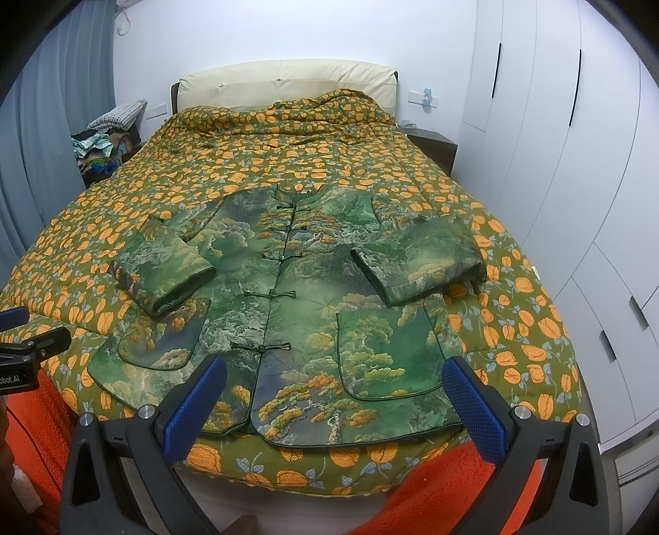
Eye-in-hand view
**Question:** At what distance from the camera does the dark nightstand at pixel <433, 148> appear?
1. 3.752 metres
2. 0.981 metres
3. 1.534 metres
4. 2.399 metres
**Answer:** 3.

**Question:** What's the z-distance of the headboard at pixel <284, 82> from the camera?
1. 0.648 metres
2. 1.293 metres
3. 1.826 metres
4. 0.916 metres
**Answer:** 2.

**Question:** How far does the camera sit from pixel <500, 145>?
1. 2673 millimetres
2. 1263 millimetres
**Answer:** 2.

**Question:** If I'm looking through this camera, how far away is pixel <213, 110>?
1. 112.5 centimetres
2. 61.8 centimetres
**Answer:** 1.

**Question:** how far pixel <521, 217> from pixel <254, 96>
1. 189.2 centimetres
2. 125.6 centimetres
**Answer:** 1.

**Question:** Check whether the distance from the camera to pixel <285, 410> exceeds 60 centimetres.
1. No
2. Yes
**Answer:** 1.

